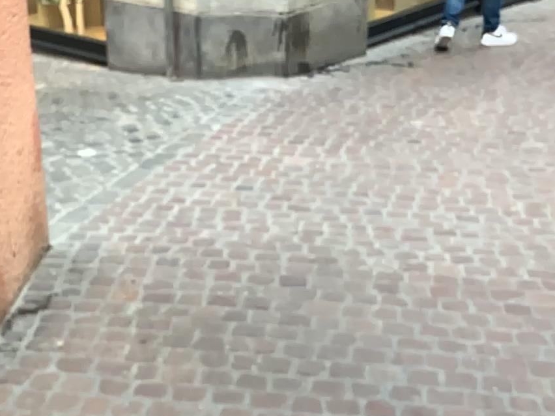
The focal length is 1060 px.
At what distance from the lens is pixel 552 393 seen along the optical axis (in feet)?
9.86

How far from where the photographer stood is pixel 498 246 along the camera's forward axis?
161 inches

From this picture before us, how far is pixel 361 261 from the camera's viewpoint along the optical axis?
154 inches

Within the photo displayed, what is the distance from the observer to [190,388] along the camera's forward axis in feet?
9.69

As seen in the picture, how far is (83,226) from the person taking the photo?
418 cm

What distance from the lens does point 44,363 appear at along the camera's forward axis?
3.05 m

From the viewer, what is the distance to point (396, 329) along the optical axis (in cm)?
337

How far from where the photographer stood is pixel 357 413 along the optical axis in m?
2.86

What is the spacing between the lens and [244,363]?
10.2 ft
